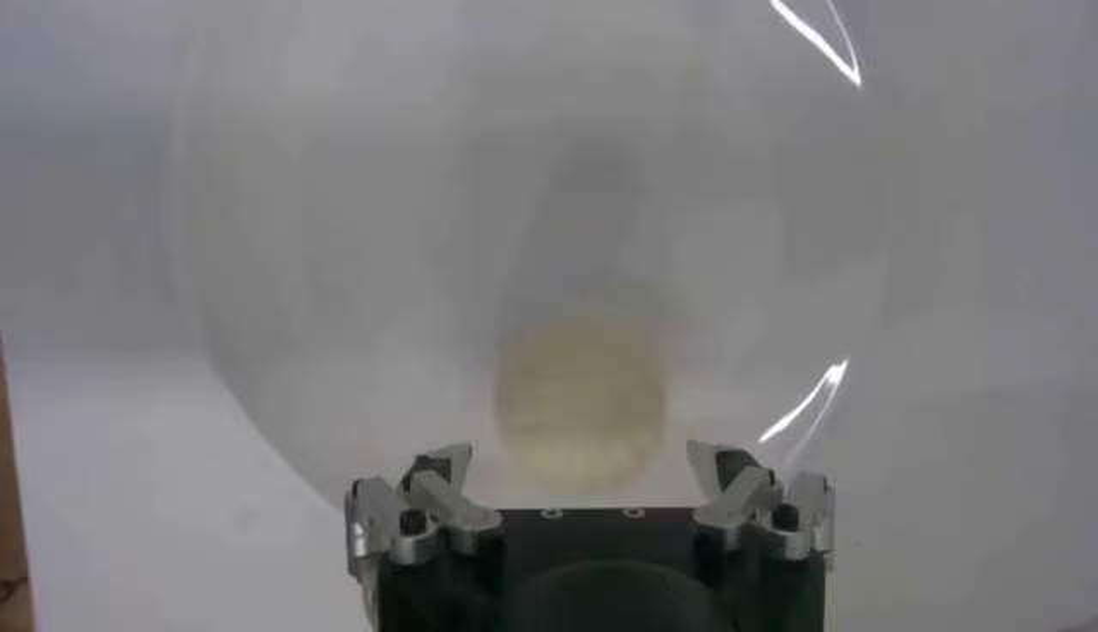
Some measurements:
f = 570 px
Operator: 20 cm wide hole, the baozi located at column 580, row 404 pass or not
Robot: yes
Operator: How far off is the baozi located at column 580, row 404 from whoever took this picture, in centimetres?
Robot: 27.0 cm
